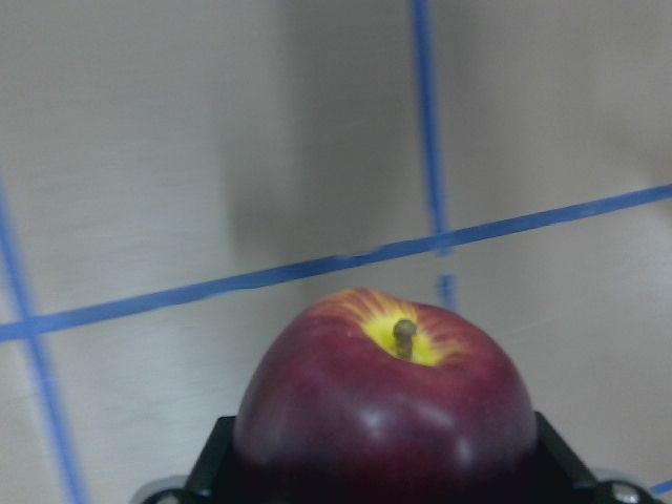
What's the distance from my viewpoint to the spot at [84, 326], in mm? Just the number. Answer: 273
I need to know which of the spot at [580, 342] and the spot at [203, 38] is farther from the camera. Answer: spot at [580, 342]
Find the distance between the spot at [609, 81] and the camera. (in mm) Just the number. Answer: 301
closest to cam between the spot at [127, 102] and the spot at [503, 193]? Answer: spot at [127, 102]
